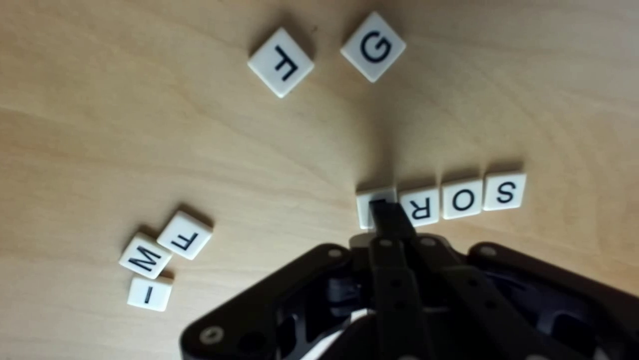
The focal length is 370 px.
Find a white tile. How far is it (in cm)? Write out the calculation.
Location: (280, 63)
Endpoints: (263, 44), (299, 82)
Apparent span = √((299 − 263)² + (82 − 44)²) = 52 px
True span ≈ 1.9 cm
Distance = focal length × true span ÷ apparent span = 370 × 1.9 ÷ 52 = 13.5 cm
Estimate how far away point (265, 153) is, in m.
0.158
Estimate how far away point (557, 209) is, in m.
0.185
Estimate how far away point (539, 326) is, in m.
0.107
